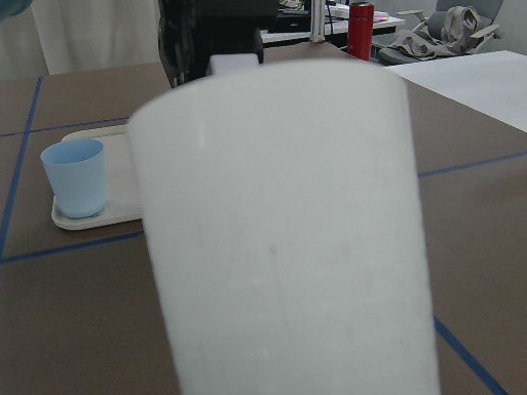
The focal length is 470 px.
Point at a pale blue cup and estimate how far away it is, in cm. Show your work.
Location: (74, 163)
Edges: (70, 141), (81, 217)
Size in the image = √((81 - 70)² + (217 - 141)²) = 77 px
Physical size ≈ 10.0 cm
Distance = focal length · physical size / size in the image = 470 · 10.0 / 77 = 61.0 cm
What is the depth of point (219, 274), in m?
0.141
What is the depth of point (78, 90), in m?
1.104
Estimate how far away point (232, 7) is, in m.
0.201
